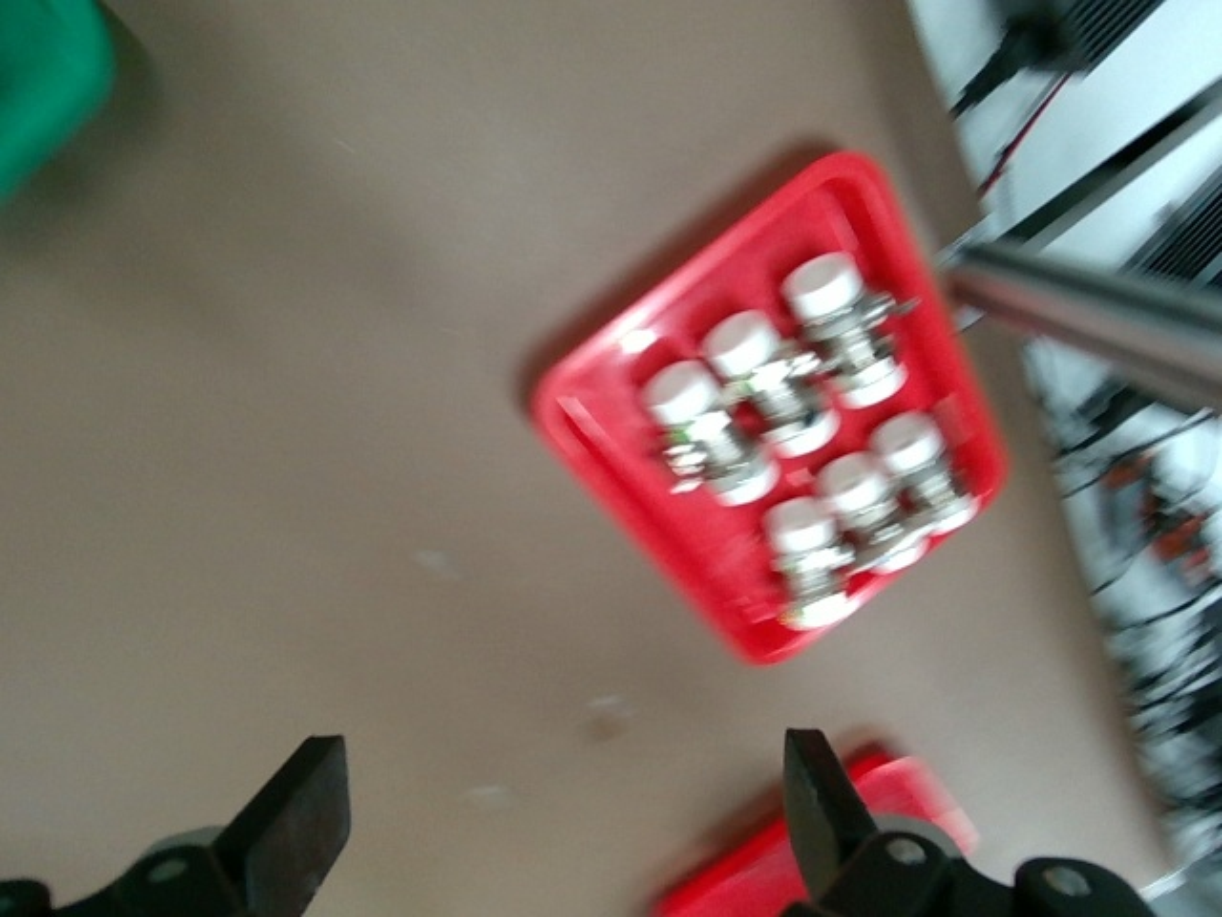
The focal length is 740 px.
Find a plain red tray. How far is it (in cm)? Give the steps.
Position in the image: (837, 209)
Opposite edges: (637, 539), (941, 302)
Apparent size = √((941 − 637)² + (539 − 302)²) = 385 px
Actual size ≈ 26.4 cm
Distance = focal length × actual size ÷ apparent size = 740 × 26.4 ÷ 385 = 50.7 cm
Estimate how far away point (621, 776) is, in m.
0.669
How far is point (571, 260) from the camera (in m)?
0.443
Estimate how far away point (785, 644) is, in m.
0.618
